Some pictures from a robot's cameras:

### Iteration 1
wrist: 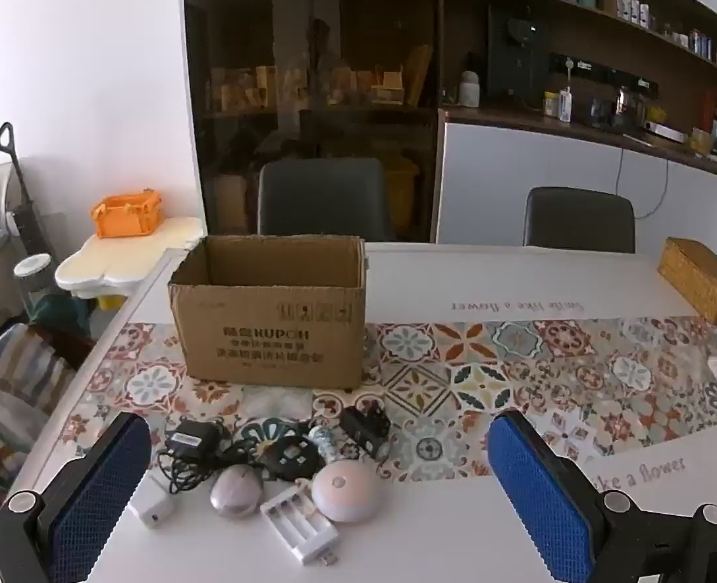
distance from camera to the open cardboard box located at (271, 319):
453 millimetres
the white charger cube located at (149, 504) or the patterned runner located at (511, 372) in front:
the white charger cube

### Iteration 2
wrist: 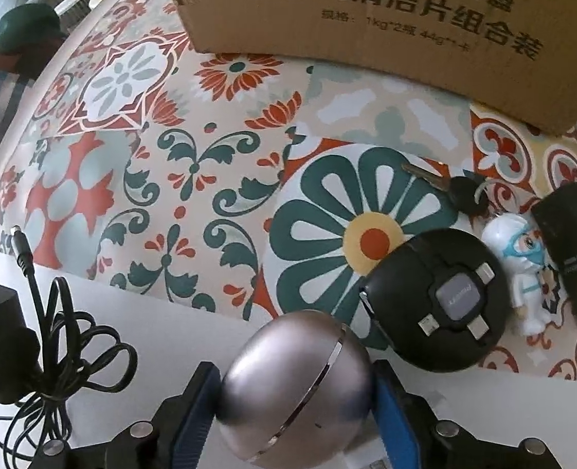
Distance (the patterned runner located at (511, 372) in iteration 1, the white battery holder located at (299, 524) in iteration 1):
363 millimetres
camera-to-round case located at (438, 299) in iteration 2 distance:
97 millimetres
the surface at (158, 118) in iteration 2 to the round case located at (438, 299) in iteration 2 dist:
172 millimetres
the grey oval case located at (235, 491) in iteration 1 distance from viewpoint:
349 millimetres
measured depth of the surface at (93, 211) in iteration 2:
156 millimetres
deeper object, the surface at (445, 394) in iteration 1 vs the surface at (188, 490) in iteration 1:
the surface at (445, 394) in iteration 1
